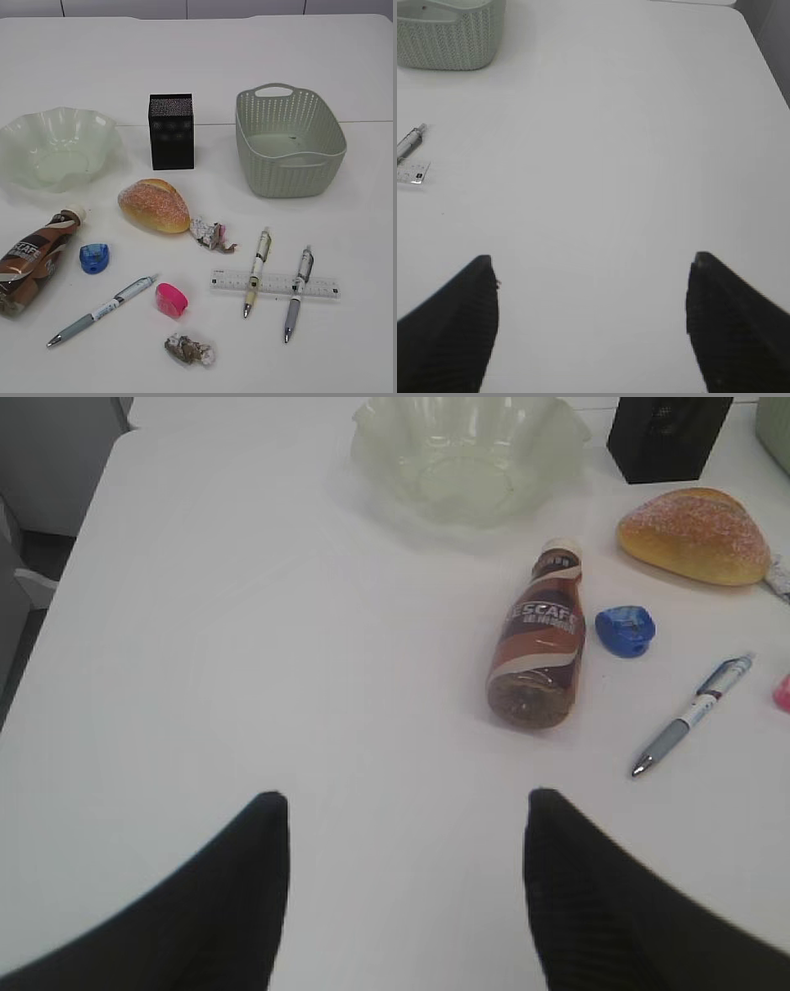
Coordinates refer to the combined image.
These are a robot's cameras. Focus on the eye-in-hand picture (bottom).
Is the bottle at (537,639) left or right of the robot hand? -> right
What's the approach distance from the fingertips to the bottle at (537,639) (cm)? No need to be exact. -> 27 cm
